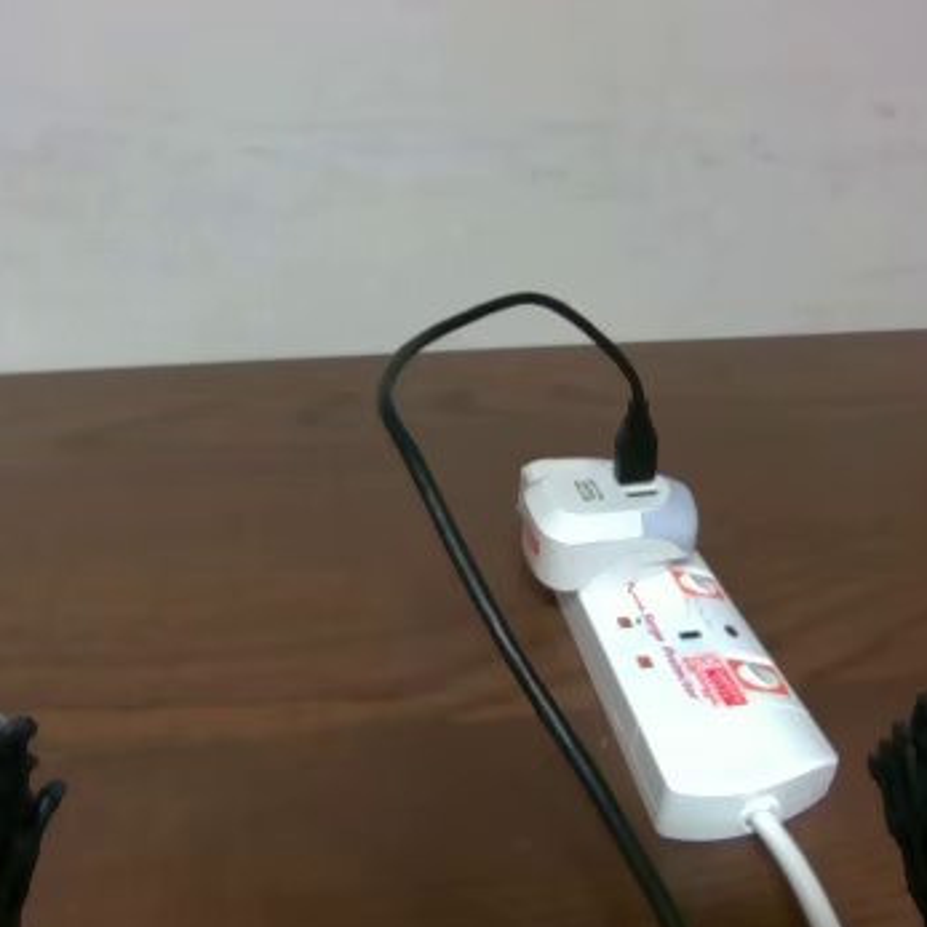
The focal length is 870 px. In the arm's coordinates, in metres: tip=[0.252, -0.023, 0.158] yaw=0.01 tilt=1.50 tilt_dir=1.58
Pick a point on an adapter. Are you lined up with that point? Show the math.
Adapter: at (605, 503)
Where the gripper would land if lowered straight down: below the image
Gap right in the image ~ 0.069 m
Gap up in the image ~ 0.254 m
Image right, in the arm's axes = (cos(yaw), sin(yaw)) = (cos(0.01), sin(0.01)) = (1.000, 0.010)
Image up, in the arm's axes = (-sin(yaw), cos(yaw)) = (-0.010, 1.000)
Move = gap right * image right + gap up * image up = 0.069 * (1.000, 0.010) + 0.254 * (-0.010, 1.000) = (0.066, 0.255) m
Goal = tip + move = (0.252, -0.023) + (0.066, 0.255) = (0.318, 0.232) m
Length of the move = sqrt(0.066**2 + 0.255**2) = 0.263 m
Lined up (within 0.02 m)? 0.263 >= 0.02, so no
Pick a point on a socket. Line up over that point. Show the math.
Socket: at (701, 679)
Where the gripper would land if lowered straight down: below the image
Gap right in the image ~ 0.092 m
Gap up in the image ~ 0.170 m
Image right, in the arm's axes = (cos(yaw), sin(yaw)) = (cos(0.01), sin(0.01)) = (1.000, 0.010)
Image up, in the arm's axes = (-sin(yaw), cos(yaw)) = (-0.010, 1.000)
Move = gap right * image right + gap up * image up = 0.092 * (1.000, 0.010) + 0.170 * (-0.010, 1.000) = (0.090, 0.171) m
Goal = tip + move = (0.252, -0.023) + (0.090, 0.171) = (0.342, 0.148) m
Length of the move = sqrt(0.090**2 + 0.171**2) = 0.193 m
Lined up before moving (within 0.02 m)? 0.193 >= 0.02, so no
